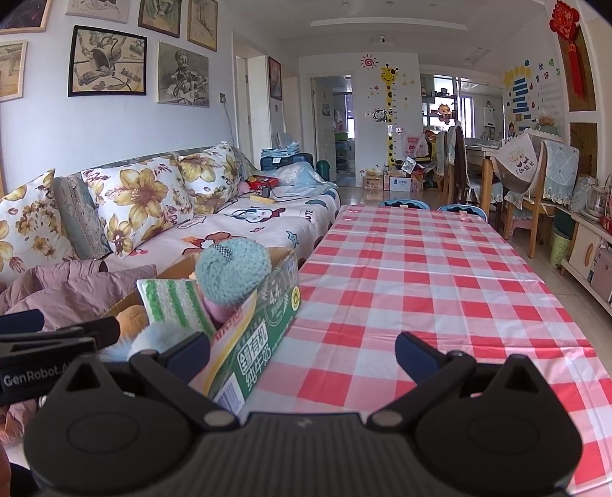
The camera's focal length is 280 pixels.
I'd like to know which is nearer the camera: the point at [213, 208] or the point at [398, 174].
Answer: The point at [213, 208].
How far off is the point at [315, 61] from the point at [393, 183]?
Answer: About 7.9 feet apart.
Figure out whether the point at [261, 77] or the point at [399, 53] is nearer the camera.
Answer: Closer: the point at [261, 77]
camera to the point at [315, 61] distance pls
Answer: 12.4 feet.
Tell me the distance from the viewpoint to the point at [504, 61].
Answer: About 7.2 feet from the camera.
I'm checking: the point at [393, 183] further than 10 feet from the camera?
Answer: Yep.
